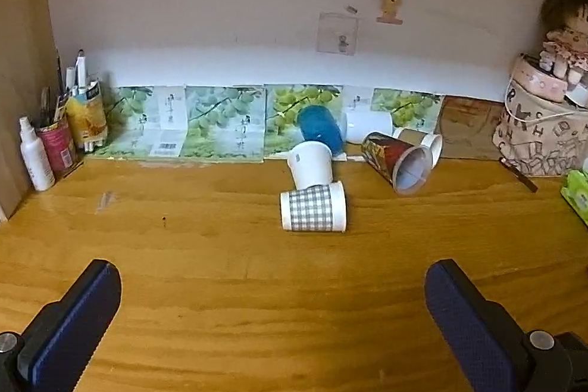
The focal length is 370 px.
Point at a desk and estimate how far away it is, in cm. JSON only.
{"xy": [269, 320], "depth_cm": 35.5}
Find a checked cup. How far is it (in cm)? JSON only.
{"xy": [313, 210], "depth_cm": 45.8}
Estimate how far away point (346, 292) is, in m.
0.39
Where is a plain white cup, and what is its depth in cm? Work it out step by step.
Position in the image: (312, 163)
Edge pixels: (290, 167), (332, 160)
Apparent size = sqrt((332 - 290)^2 + (167 - 160)^2) = 43 px
True size ≈ 6.3 cm
Depth = focal length * true size / apparent size = 370 * 6.3 / 43 = 54.2 cm
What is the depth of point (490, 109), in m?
0.70
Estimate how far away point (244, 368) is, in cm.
30.4
